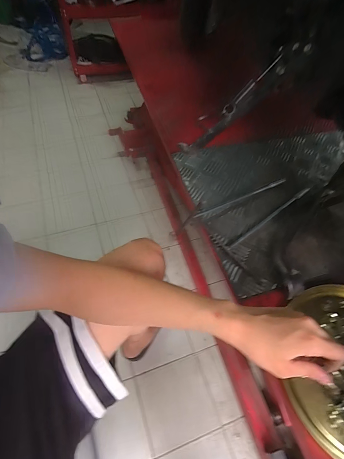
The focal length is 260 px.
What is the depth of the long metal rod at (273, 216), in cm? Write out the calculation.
Edges: (228, 248), (309, 188)
Real size ≈ 21.7 cm
Size in pixels = √((309 − 228)² + (248 − 188)²) = 101 px
Distance = focal length × real size ÷ size in pixels = 260 × 21.7 ÷ 101 = 55.9 cm
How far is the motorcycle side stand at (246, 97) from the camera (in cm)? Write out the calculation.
Edges: (190, 153), (311, 41)
Real size ≈ 28.1 cm
Size in pixels = √((311 − 190)² + (153 − 41)²) = 165 px
Distance = focal length × real size ÷ size in pixels = 260 × 28.1 ÷ 165 = 44.3 cm
